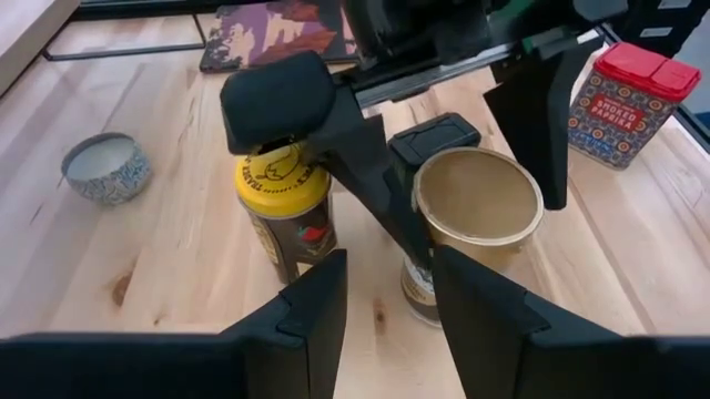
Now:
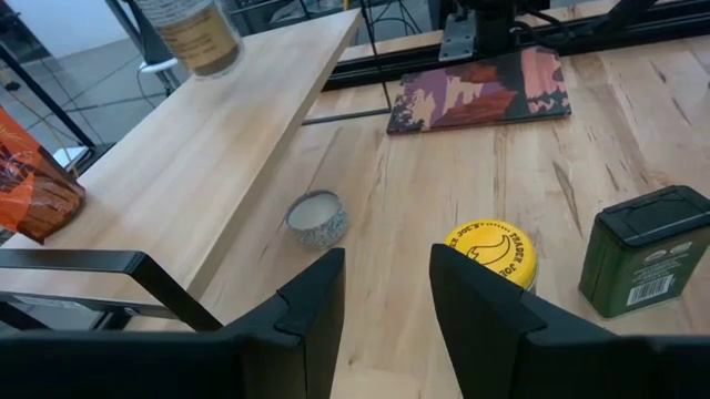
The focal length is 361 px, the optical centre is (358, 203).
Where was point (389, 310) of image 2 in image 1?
[202, 259]
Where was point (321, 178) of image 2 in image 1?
[117, 121]
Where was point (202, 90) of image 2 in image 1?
out of view
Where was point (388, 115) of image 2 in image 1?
[202, 51]
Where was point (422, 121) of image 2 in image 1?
[240, 58]
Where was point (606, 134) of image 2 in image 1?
hidden
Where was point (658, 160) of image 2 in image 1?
[448, 100]
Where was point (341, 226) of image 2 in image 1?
[140, 174]
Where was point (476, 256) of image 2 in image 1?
[266, 181]
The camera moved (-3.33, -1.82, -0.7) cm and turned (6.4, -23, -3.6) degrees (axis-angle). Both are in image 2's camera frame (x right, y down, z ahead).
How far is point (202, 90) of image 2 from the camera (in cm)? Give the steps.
Match in image 1: out of view, so can't triangulate
Depth by eye ≈ 38.3 cm
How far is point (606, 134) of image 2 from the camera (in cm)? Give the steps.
Match in image 1: hidden, so can't triangulate
Depth by eye ≈ 36.9 cm
